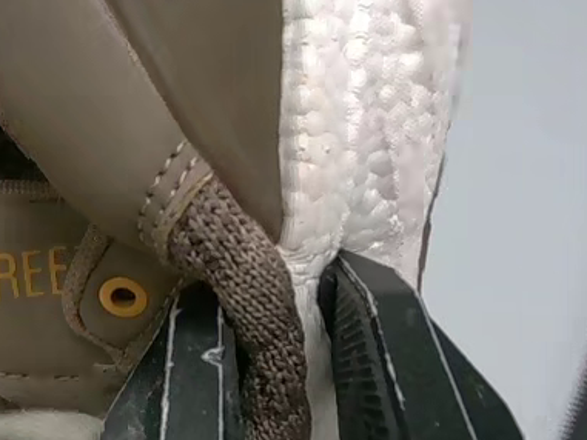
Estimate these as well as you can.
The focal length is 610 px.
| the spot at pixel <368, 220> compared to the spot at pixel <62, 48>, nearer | The spot at pixel <62, 48>. |
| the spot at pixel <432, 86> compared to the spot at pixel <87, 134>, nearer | The spot at pixel <87, 134>. |
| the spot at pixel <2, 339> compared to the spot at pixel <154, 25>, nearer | The spot at pixel <154, 25>. |
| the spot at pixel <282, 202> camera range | 8.3 cm. |
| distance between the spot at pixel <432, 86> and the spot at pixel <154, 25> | 4.9 cm. |
